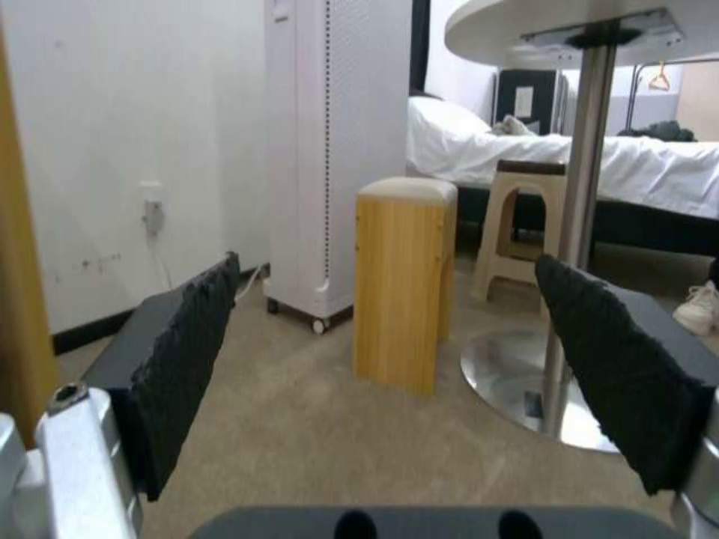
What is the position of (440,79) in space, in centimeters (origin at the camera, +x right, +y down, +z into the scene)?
(69.4, -123.4, 317.2)

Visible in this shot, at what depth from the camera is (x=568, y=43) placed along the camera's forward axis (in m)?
0.859

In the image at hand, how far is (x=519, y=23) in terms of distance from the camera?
2.620 ft

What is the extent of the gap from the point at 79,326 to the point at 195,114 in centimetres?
67.8

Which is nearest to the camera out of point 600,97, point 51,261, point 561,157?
point 600,97

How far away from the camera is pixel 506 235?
5.648ft

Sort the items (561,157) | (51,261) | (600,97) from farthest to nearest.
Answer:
(561,157) > (51,261) > (600,97)

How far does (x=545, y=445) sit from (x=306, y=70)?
3.260ft

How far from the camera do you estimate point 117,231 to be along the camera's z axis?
4.003ft

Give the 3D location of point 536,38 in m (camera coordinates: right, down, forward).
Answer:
(0.418, -0.409, 0.860)

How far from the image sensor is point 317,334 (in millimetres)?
1287

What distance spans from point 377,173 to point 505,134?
1.129 m

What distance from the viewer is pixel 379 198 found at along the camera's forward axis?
94.0 centimetres

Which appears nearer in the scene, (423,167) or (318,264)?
(318,264)

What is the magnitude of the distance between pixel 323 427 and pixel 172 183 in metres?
0.936

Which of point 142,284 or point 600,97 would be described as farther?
point 142,284

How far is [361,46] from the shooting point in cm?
117.6

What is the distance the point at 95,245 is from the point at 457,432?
1.185m

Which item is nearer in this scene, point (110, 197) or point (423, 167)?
point (110, 197)

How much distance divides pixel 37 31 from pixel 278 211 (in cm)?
74.0

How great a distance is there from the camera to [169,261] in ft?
4.517

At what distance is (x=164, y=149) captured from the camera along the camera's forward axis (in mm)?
1302

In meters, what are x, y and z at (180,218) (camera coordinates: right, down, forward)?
(-0.690, -0.144, 1.390)
